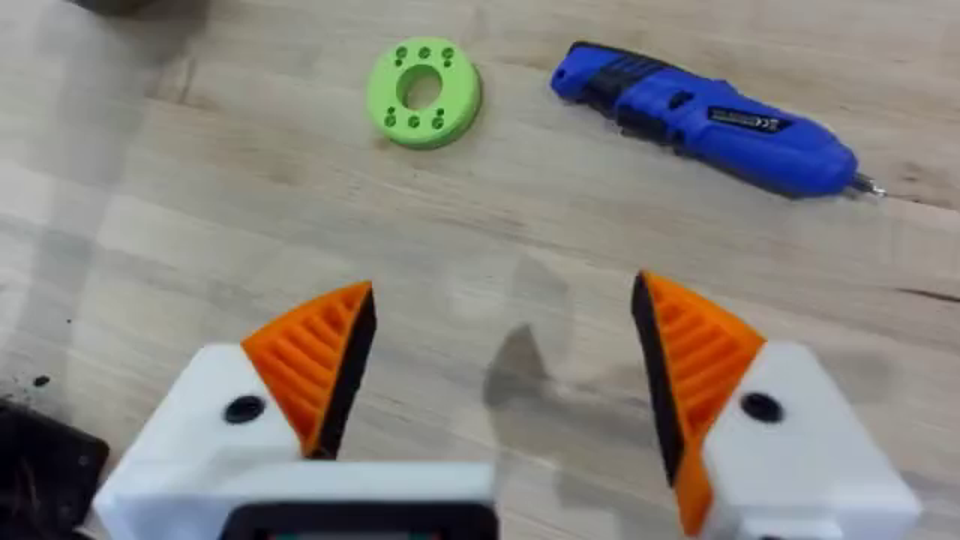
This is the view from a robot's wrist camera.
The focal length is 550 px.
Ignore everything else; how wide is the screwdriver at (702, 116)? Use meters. Roughly 0.051 meters.
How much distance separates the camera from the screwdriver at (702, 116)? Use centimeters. Roughly 35.7 centimeters.
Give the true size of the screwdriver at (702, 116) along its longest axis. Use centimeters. I'd put the screwdriver at (702, 116) at 23.2 centimeters.
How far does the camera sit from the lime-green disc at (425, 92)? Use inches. Somewhere near 17.5 inches.
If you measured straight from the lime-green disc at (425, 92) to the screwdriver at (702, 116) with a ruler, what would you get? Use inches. My estimate is 8.4 inches.
